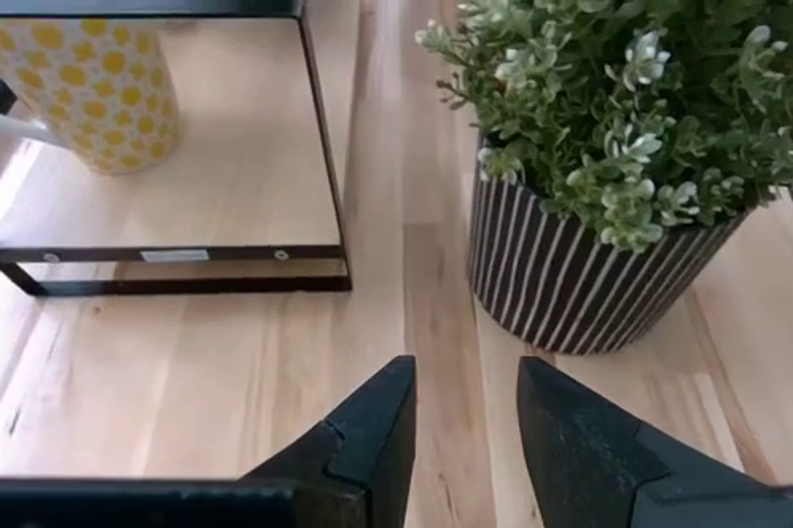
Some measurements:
If this image were split down the middle into two tiles, which tile would hold the potted plant at x=658, y=104, right or left?
[a] right [b] left
Answer:
a
If the gripper always grabs whichever remaining object is closest to the camera, would it grab the yellow-dotted mug at x=82, y=66 earlier than the potted plant at x=658, y=104?
[a] yes [b] no
Answer:
b
After giving the photo a quarter turn to the right, is the gripper above or below the potted plant at x=658, y=104?
[a] above [b] below
Answer:
a
